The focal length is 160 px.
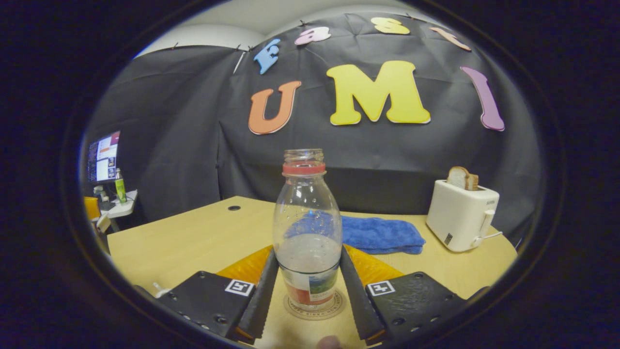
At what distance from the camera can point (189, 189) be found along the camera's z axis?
33.09 inches

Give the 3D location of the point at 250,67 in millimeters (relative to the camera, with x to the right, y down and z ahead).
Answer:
(-455, -943, 819)

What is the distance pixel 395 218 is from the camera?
466 mm

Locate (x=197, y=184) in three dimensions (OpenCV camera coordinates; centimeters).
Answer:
(-77.4, 5.1, 85.6)

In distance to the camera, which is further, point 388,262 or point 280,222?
point 388,262

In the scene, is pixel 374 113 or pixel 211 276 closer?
pixel 211 276

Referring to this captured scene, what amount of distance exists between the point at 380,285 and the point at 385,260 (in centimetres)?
27.0

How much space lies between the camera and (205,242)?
30.9cm

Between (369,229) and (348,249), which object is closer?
(348,249)

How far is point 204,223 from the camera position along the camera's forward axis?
1.383 ft

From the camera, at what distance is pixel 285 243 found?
0.344 ft

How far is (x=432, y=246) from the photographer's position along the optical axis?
261 millimetres

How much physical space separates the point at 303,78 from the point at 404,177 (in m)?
0.653

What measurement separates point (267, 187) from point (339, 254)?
673 mm

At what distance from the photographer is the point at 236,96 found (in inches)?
34.48

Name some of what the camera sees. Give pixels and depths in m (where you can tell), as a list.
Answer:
- blue cloth (382, 235): 0.345 m
- white toaster (460, 215)
- round coaster (295, 310)
- clear water bottle (307, 218)

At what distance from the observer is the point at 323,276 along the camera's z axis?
0.343 feet

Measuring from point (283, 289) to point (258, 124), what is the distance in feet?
2.609
